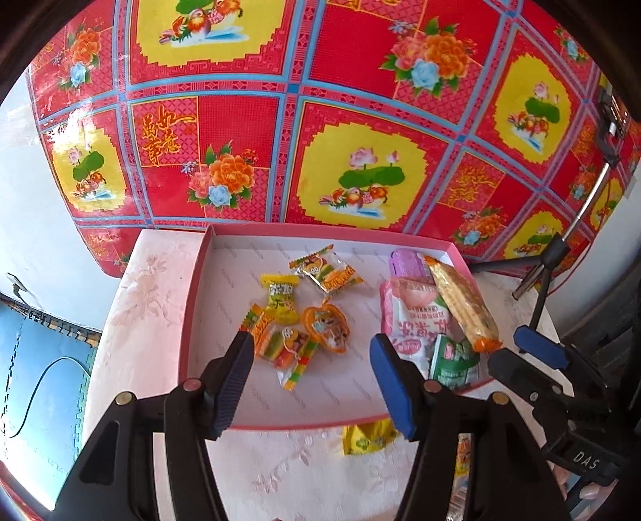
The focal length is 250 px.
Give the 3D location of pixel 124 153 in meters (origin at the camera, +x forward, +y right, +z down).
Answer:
(0.159, -0.172, -0.111)

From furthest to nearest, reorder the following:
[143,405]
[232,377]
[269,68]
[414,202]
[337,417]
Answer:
[414,202]
[337,417]
[269,68]
[232,377]
[143,405]

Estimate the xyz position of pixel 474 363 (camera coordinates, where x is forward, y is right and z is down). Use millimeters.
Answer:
(163, 140, 77)

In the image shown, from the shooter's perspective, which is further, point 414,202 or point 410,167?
point 414,202

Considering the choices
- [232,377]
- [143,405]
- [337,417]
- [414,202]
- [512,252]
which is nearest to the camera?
[143,405]

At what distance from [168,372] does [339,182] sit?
0.212 m

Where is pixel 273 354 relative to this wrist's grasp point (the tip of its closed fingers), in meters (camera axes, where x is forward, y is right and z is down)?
(0.030, -0.025, 0.022)

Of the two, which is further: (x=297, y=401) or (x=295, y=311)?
(x=295, y=311)

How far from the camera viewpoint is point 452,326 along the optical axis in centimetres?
19.2

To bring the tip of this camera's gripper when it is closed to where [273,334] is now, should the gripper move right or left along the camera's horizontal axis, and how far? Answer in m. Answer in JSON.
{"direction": "left", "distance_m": 0.025}

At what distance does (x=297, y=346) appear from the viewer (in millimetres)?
166

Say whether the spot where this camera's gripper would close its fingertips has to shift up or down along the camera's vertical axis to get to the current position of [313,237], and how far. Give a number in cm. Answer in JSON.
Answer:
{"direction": "up", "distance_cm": 6.9}

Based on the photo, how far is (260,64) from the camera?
12.1cm

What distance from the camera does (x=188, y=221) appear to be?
0.234 meters

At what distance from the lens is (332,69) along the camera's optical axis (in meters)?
0.126

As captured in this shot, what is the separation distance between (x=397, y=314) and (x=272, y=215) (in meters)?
0.147

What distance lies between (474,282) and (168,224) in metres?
0.346

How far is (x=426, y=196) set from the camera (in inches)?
8.40

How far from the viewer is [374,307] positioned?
0.223 metres

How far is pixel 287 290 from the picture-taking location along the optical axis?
196 mm

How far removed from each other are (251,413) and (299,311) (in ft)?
0.305

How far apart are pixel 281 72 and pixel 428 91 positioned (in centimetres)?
11.0

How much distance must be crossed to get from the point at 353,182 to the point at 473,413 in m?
0.196

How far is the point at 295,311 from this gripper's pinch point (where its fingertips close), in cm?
6.1

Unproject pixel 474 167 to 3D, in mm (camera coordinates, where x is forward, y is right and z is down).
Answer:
(180, 158, -101)

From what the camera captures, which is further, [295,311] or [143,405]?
[295,311]

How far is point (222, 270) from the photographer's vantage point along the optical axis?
21.6 centimetres
